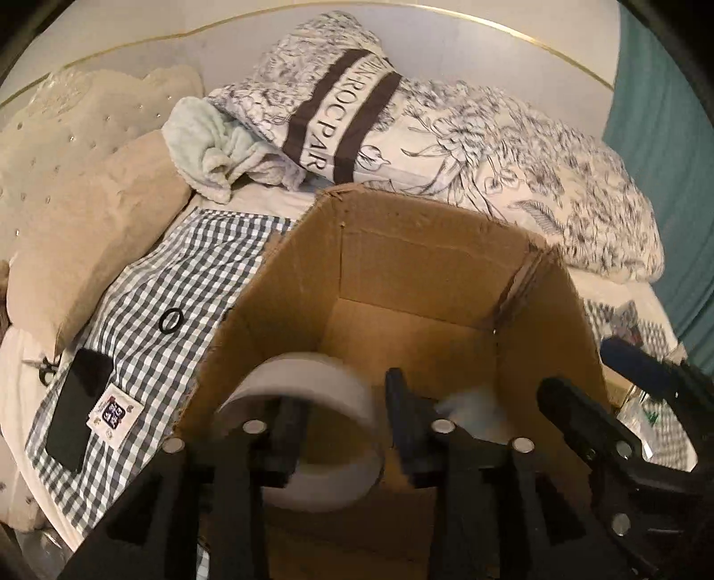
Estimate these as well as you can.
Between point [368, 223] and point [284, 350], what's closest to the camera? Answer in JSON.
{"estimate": "point [284, 350]"}
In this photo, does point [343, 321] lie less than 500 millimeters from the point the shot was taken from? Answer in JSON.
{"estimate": true}
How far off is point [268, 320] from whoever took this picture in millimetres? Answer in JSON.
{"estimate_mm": 173}
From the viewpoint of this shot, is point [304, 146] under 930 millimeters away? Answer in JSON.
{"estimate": true}
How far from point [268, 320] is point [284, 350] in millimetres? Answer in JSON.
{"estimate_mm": 40}
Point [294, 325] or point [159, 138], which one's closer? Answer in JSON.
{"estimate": "point [294, 325]"}
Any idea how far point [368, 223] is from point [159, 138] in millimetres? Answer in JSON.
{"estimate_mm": 566}
